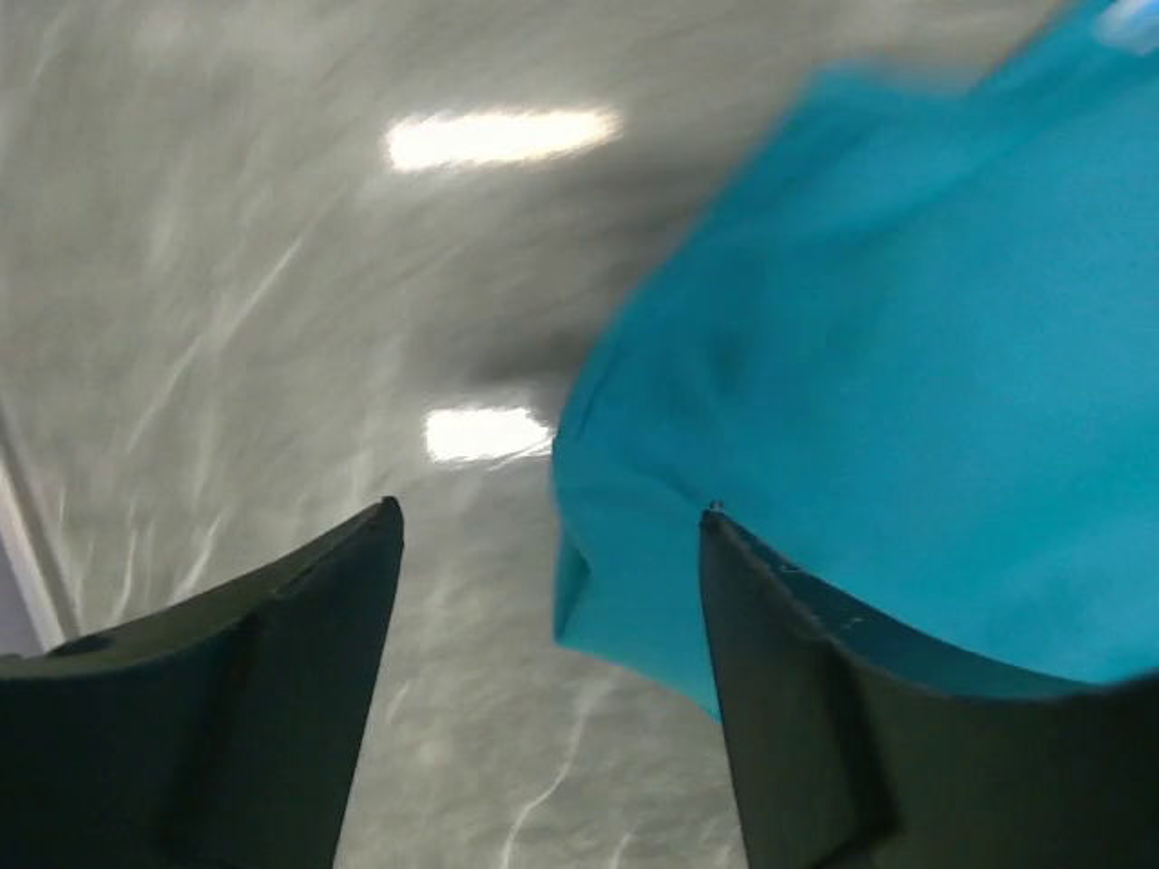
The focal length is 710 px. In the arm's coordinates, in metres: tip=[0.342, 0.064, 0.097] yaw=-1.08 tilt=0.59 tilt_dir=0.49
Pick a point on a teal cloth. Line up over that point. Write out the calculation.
Teal cloth: pixel (891, 357)
Spot straight below the gripper: (561, 419)
Gap right in the picture ≈ 0.103 m
Gap up in the picture ≈ 0.022 m
Picture right, in the arm's axes = (cos(yaw), sin(yaw)) = (cos(-1.08), sin(-1.08)) = (0.471, -0.882)
Picture up, in the arm's axes = (-sin(yaw), cos(yaw)) = (0.882, 0.471)
Move = gap right · picture right + gap up · picture up = 0.103 · (0.471, -0.882) + 0.022 · (0.882, 0.471) = (0.068, -0.080) m
Target = tip + move = (0.342, 0.064) + (0.068, -0.080) = (0.410, -0.016) m
Distance to move = √(0.068² + (-0.080)²) = 0.105 m
Lined up before the move (within 0.02 m)? 0.105 ≥ 0.02, so no
